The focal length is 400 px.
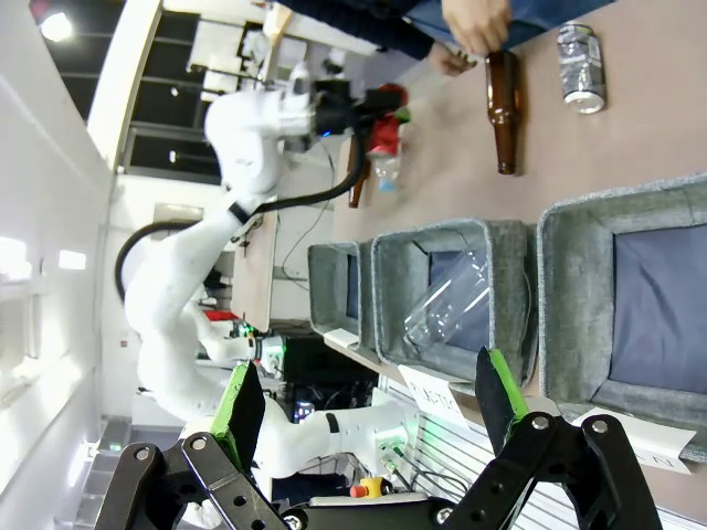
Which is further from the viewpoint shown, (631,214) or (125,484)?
(631,214)

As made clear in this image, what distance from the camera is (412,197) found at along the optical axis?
80.6cm

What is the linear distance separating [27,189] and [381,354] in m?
3.139

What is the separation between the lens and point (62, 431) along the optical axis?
291.5 cm

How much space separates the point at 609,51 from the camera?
15.08 inches

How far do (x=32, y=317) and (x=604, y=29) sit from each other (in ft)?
12.217

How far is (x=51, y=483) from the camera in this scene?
2403 mm

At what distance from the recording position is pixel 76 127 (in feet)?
10.521

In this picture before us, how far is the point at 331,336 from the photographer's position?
91.4 centimetres

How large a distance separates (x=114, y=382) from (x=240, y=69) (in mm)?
4742

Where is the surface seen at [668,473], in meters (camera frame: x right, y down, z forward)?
(0.328, 0.209, 0.289)

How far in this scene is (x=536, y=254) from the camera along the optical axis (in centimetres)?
49.3

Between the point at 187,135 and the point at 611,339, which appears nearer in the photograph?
the point at 611,339

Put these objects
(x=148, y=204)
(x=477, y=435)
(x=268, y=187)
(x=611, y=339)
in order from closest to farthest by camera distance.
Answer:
1. (x=611, y=339)
2. (x=268, y=187)
3. (x=477, y=435)
4. (x=148, y=204)

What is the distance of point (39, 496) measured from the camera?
2.103m

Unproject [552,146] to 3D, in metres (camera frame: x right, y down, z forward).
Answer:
(0.269, -0.171, 0.484)

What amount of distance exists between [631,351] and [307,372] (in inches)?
68.68

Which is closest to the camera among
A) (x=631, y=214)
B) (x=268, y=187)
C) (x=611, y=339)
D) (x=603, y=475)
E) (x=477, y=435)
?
(x=603, y=475)

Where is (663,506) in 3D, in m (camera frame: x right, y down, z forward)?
(0.329, 0.249, 0.283)

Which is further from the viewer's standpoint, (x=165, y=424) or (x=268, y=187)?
(x=165, y=424)

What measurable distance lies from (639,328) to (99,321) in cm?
563.1

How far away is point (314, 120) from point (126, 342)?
208.42 inches

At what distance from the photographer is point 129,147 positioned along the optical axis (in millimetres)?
4934
